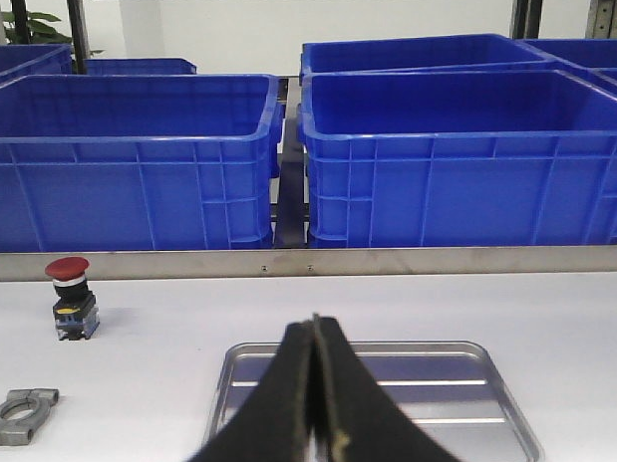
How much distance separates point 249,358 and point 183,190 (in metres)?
0.222

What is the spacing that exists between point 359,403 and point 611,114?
2.415 feet

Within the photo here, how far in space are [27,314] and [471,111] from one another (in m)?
0.717

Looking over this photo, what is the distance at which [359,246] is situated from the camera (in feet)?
2.039

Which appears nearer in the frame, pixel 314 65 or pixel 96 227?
pixel 96 227

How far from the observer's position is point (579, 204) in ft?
1.949

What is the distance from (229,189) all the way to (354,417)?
0.517m

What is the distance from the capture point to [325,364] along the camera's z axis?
0.091m

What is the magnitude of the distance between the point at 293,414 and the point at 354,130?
0.811 m

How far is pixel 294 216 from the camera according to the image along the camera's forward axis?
0.690 meters

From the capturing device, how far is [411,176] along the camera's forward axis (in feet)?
1.878

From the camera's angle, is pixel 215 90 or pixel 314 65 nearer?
pixel 215 90

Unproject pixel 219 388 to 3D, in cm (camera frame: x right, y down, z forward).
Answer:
(-7.5, 13.3, 41.7)

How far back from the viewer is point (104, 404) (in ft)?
1.337

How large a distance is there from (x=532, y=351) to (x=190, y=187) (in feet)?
1.310

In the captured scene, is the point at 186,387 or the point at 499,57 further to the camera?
the point at 499,57

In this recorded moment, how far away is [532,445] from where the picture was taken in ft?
1.173

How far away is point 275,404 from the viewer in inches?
3.09

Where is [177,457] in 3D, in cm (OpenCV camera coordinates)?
(-9.4, 16.2, 35.7)

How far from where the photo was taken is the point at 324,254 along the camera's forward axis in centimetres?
61.2

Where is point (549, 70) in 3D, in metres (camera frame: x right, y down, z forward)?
(0.390, -0.260, 0.800)

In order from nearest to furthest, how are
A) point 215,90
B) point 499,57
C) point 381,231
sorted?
point 381,231
point 215,90
point 499,57

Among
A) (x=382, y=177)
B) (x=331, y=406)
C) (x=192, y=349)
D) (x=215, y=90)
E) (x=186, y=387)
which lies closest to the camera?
(x=331, y=406)
